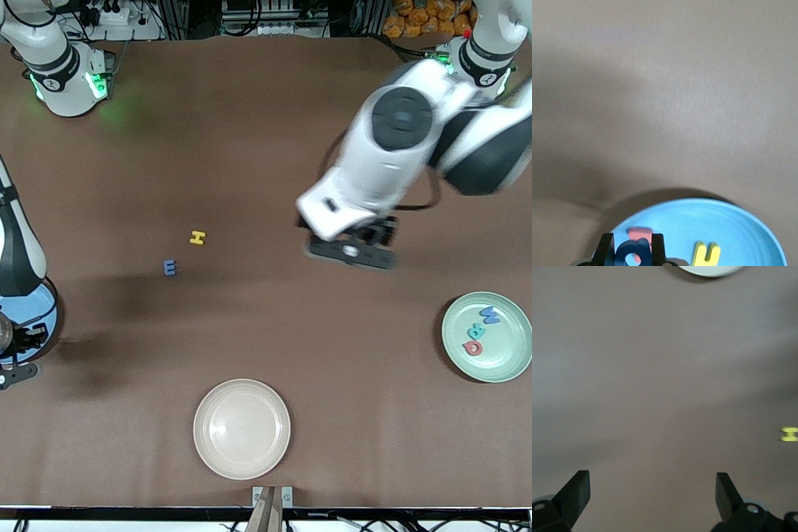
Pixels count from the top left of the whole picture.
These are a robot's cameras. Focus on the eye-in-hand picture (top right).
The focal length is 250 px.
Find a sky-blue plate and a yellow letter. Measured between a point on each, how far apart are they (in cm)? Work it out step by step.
Sky-blue plate: pixel (750, 247), depth ≈ 24.5 cm
Yellow letter: pixel (704, 256), depth ≈ 24.0 cm
Offset across the image ≈ 4.8 cm
Depth offset = 24.5 − 24.0 = 0.5 cm
Distance = √(offset across the image² + depth offset²) = √(4.8² + 0.5²) = 4.8 cm
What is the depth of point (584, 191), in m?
0.23
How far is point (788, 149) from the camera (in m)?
0.24
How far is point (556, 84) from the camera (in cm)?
20.9
